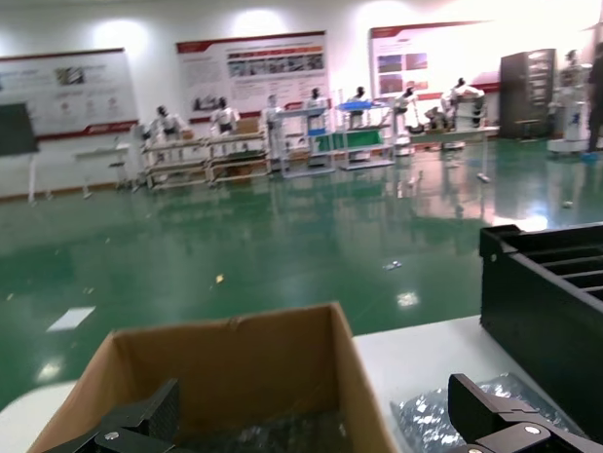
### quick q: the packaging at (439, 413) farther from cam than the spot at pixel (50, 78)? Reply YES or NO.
NO

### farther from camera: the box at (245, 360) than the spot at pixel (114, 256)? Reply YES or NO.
NO

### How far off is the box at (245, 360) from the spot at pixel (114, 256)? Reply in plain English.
The spot at pixel (114, 256) and the box at (245, 360) are 3.6 meters apart.

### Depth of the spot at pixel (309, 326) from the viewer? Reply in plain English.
The spot at pixel (309, 326) is at a depth of 0.4 meters.

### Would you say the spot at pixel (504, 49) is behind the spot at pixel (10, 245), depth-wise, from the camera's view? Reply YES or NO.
YES

